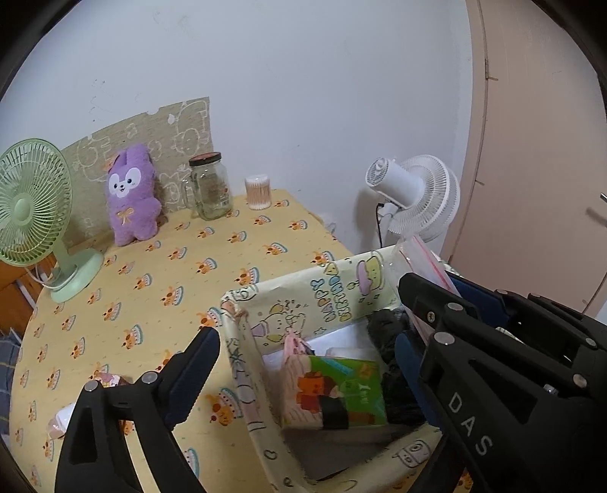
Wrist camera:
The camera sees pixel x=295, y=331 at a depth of 8 in.
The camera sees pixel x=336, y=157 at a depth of 25 in.
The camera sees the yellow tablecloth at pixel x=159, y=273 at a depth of 13 in.
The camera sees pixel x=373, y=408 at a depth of 5 in.
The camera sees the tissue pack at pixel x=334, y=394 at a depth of 6 in.
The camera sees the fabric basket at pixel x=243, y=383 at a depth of 4 in.
